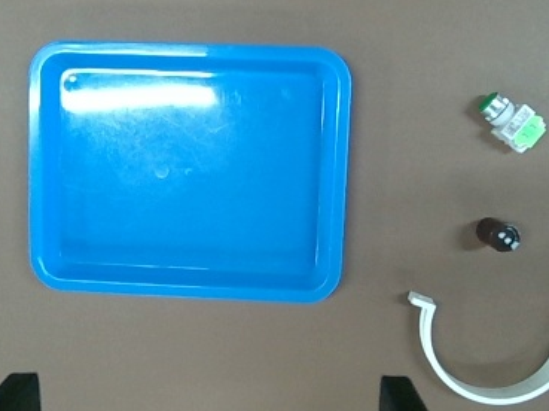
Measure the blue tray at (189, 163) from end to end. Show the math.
Actual span ≈ 32.9 cm
Edges: (30, 162), (345, 177)
Apparent span = sqrt((345 - 30)^2 + (177 - 162)^2) = 315 px
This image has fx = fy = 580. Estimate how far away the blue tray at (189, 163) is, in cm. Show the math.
Depth = focal length * actual span / apparent span = 580 * 32.9 / 315 = 60.6 cm
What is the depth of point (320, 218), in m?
0.61
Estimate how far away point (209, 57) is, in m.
0.58
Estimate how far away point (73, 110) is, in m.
0.62
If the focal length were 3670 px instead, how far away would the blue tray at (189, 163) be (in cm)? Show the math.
Depth = focal length * actual span / apparent span = 3670 * 32.9 / 315 = 383.3 cm
